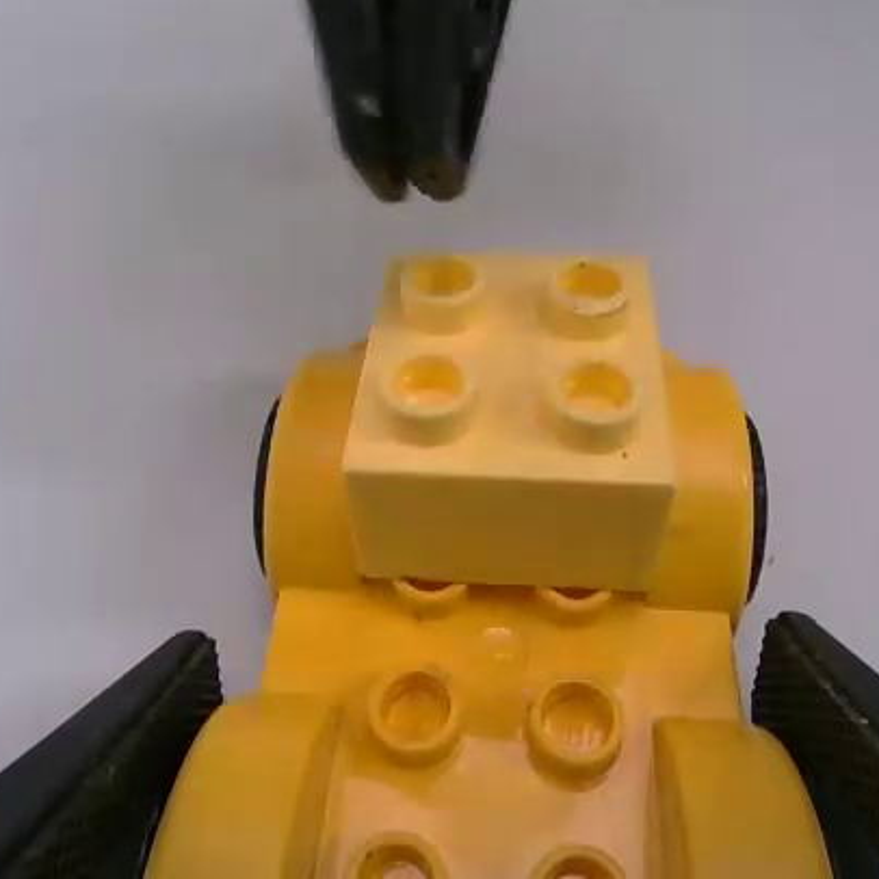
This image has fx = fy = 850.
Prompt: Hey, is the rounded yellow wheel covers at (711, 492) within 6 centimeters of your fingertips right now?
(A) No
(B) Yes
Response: B

